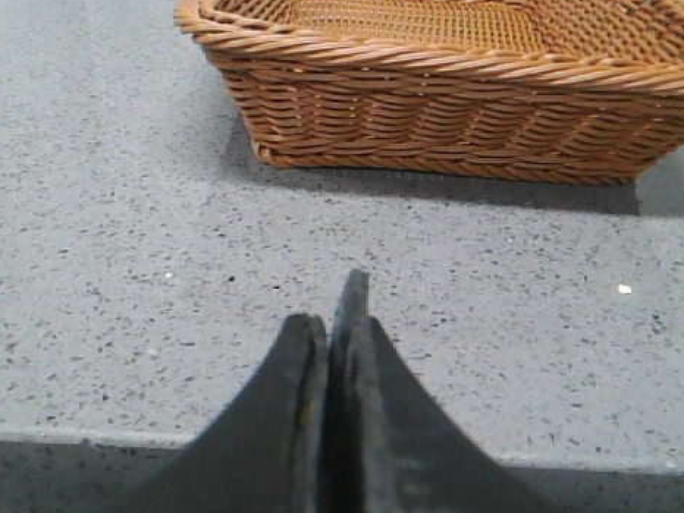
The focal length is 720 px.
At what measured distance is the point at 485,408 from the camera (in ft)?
0.67

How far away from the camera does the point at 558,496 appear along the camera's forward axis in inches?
7.68

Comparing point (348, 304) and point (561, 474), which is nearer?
point (348, 304)

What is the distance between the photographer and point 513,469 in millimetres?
191

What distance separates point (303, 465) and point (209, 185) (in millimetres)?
229

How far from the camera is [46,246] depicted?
0.25 meters

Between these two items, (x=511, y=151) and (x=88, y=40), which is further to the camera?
(x=88, y=40)

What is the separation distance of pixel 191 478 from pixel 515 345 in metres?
0.17

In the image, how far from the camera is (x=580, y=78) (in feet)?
0.85

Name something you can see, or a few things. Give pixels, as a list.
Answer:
- brown wicker basket (470, 47)

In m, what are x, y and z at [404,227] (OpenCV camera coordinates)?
(0.025, -0.011, 0.283)

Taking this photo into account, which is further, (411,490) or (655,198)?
(655,198)

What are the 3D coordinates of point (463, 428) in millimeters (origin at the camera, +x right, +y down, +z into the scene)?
(33, 46, 198)

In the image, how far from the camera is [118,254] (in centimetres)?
25.2

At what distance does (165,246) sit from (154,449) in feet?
0.29

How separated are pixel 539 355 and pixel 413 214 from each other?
0.287 ft

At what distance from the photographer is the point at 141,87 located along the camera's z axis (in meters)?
0.38

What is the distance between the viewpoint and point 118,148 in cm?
32.0
